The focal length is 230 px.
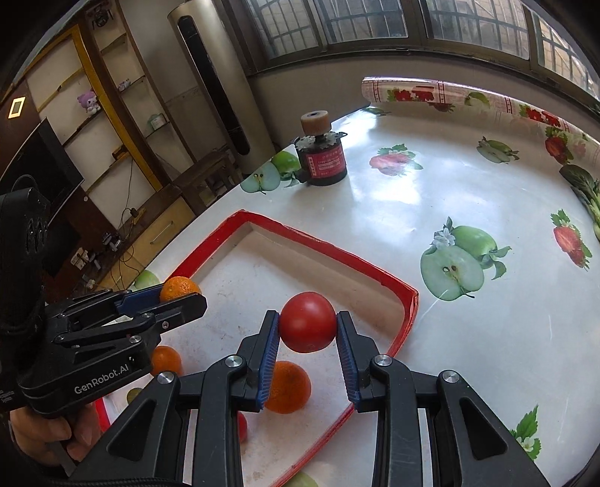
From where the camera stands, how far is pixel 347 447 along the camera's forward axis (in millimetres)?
112

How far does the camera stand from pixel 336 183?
28.4 centimetres

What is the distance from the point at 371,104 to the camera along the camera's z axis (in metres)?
0.416

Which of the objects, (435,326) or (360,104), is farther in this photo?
(360,104)

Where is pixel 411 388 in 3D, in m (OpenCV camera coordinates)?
(0.034, 0.042, 0.061)

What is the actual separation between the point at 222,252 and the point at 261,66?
198.0 cm

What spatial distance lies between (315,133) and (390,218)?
0.128 metres

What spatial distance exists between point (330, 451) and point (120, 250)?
1779mm

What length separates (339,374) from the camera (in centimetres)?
14.5

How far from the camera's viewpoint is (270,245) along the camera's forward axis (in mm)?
238

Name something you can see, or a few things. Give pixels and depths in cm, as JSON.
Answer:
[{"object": "tomato", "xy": [308, 322], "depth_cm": 10.8}]

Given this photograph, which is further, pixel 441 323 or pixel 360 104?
pixel 360 104

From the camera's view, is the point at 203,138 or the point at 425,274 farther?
the point at 203,138

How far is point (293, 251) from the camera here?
0.729ft

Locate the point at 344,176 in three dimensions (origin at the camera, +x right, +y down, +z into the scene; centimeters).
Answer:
(5.0, -10.7, 28.6)

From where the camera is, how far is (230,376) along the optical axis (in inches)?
2.76

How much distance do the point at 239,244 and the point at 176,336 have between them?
4.88 inches

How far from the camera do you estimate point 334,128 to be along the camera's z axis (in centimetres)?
36.2
